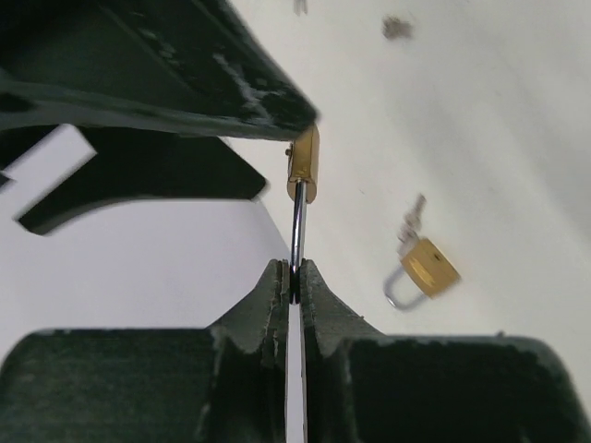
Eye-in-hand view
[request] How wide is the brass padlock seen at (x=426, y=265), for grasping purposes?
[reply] 5cm
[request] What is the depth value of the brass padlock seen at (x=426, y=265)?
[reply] 39cm
